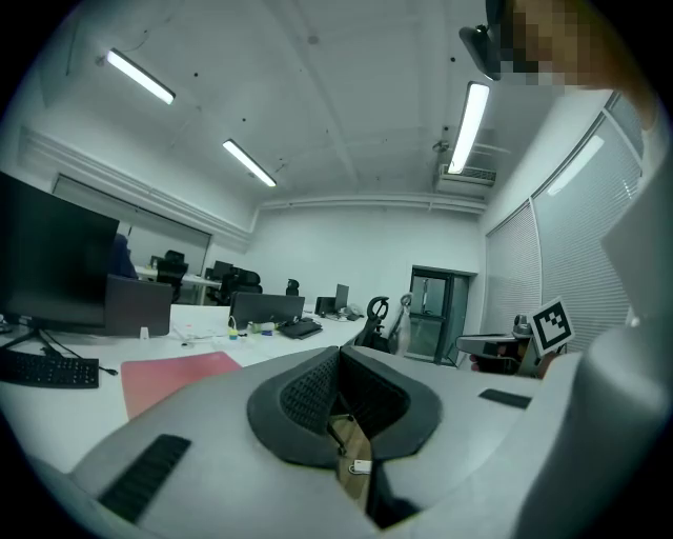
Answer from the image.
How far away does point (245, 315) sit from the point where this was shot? 0.951 m
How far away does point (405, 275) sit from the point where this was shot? 2.638 m
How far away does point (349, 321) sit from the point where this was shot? 2.035 m
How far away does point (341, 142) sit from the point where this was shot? 2.116 m
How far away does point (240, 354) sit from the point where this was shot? 0.636 m
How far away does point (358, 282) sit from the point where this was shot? 2.890 m
